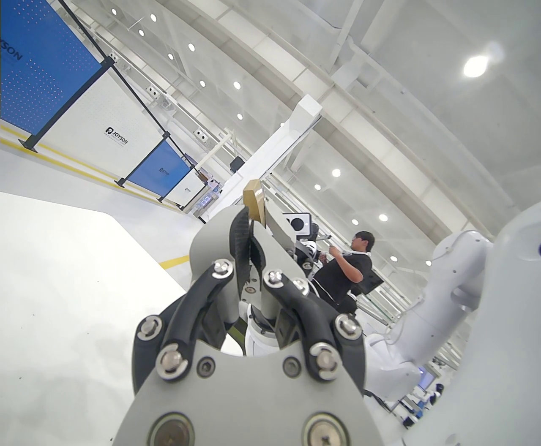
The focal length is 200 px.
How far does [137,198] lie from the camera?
10.789ft

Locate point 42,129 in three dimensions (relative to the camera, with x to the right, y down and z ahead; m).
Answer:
(-2.035, -0.921, 1.749)

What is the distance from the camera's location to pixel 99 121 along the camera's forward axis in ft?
7.186

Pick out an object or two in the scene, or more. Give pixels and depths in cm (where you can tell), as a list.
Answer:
- table (63,275): 31.7 cm
- brass lock (253,199)

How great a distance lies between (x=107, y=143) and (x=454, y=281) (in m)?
3.337

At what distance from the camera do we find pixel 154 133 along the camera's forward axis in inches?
118.33

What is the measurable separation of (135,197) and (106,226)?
3104 mm

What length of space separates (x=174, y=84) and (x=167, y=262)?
21.894 feet

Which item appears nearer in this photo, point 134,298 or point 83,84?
point 134,298

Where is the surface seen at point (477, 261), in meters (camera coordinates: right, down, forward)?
(0.409, 0.067, 0.343)

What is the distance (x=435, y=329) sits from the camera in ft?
1.146

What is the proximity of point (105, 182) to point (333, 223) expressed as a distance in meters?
6.246

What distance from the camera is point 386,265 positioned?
20.691 ft

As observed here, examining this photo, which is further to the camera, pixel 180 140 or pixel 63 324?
pixel 180 140

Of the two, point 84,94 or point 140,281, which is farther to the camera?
point 84,94

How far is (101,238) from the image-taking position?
19.41 inches

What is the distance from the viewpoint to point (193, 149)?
6472 mm

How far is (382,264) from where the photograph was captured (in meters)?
6.315
